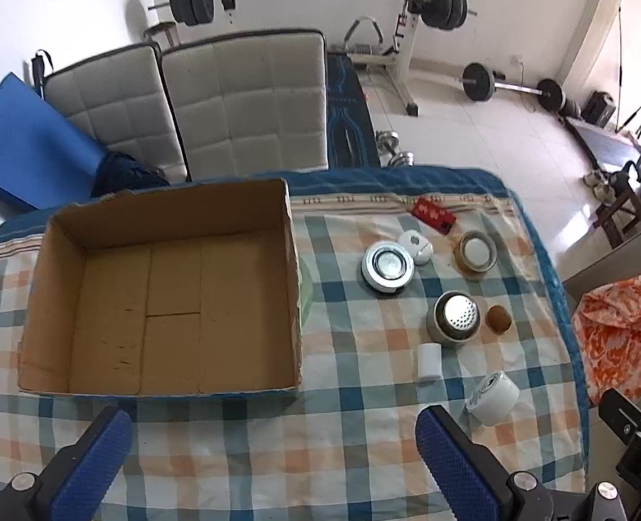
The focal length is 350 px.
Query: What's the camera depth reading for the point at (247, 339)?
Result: 440 mm.
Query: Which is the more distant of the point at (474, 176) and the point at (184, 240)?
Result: The point at (474, 176).
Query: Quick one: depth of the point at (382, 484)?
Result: 363 mm.
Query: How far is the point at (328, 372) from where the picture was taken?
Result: 431 mm.
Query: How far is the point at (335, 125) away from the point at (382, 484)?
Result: 1492 mm.
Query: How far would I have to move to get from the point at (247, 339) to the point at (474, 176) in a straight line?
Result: 506 mm.
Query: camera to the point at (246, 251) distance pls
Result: 502 mm.
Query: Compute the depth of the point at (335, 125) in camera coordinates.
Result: 1545 mm.
